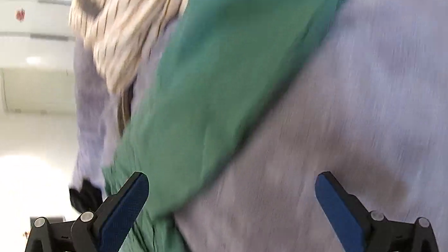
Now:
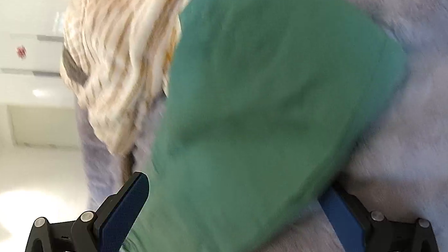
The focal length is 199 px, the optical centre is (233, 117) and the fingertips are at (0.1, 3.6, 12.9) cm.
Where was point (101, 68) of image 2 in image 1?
out of view
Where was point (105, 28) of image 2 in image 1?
out of view
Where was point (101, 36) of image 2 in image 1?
out of view
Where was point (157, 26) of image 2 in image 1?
out of view
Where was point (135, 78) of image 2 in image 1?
out of view
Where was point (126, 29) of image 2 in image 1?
out of view
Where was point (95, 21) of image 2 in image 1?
out of view
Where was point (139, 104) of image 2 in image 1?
[151, 27]
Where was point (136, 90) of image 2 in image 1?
[154, 8]
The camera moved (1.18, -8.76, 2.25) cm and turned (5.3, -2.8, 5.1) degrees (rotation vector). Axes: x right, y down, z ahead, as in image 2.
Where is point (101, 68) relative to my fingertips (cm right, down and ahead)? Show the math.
Same point in image 1: out of view, so can't triangulate
Estimated depth ≈ 24.7 cm
Right of the camera ≈ -20.0 cm
Down from the camera ≈ -7.4 cm
Offset = (right, down, depth) - fingertips = (-20.0, -7.4, 24.7) - (0.1, 3.6, 12.9) = (-20.1, -11.0, 11.8) cm
Between the fingers? no
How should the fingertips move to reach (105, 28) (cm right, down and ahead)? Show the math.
Same point in image 1: out of view, so can't triangulate
Estimated depth ≈ 18.5 cm
Right of the camera ≈ -15.2 cm
Down from the camera ≈ -10.6 cm
Offset = (right, down, depth) - fingertips = (-15.2, -10.6, 18.5) - (0.1, 3.6, 12.9) = (-15.3, -14.2, 5.6) cm
Between the fingers? no
